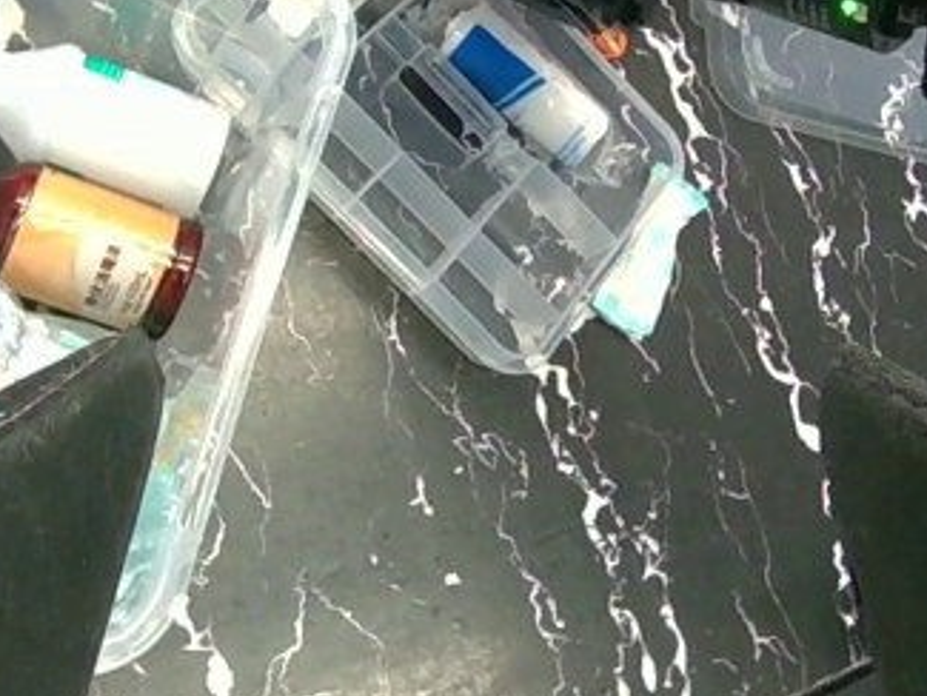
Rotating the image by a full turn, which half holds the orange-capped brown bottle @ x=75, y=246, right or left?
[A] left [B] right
A
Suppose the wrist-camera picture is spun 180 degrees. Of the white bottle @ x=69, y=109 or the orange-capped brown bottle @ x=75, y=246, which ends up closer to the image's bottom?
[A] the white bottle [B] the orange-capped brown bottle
A
